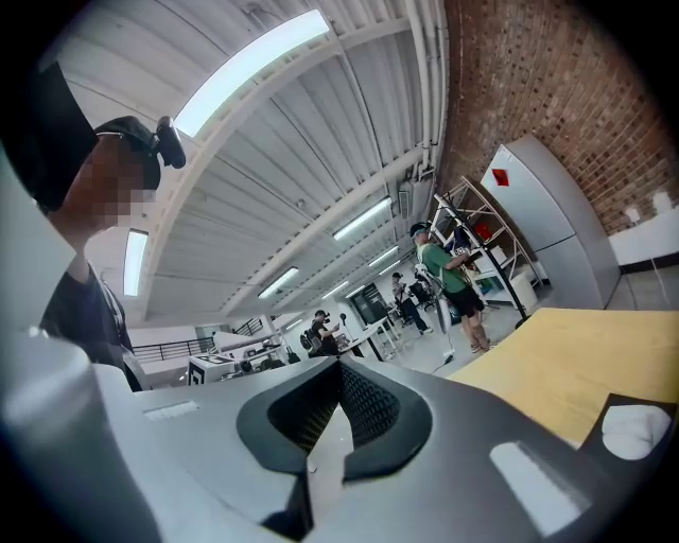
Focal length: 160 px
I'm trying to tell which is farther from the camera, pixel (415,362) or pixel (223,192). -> pixel (415,362)
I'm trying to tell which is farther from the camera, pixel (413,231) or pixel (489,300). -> pixel (489,300)
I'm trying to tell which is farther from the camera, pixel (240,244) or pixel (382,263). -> pixel (382,263)
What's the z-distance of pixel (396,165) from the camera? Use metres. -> 2.25
